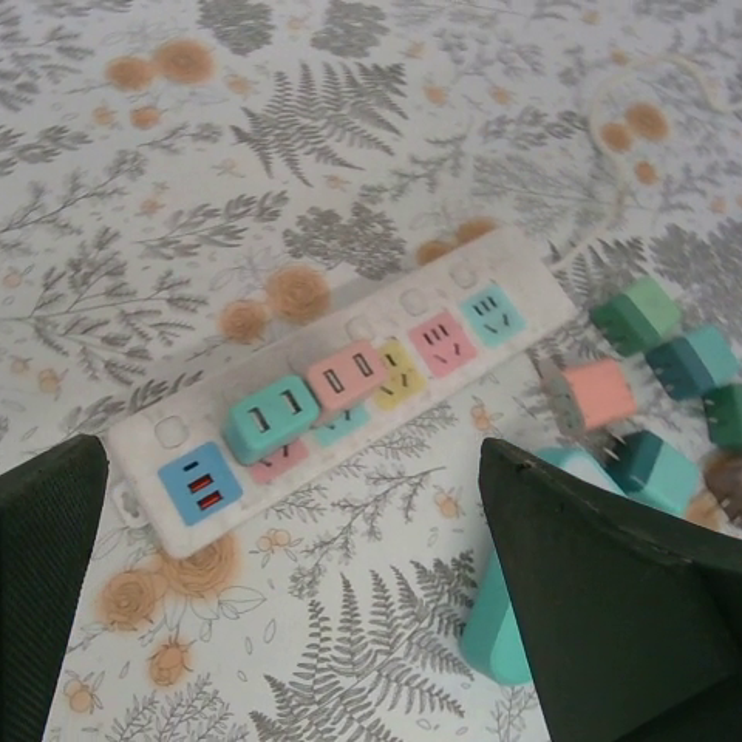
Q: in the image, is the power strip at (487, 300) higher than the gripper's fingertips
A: yes
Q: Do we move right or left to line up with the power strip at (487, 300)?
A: right
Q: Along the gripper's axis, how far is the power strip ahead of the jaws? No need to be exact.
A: around 20 cm
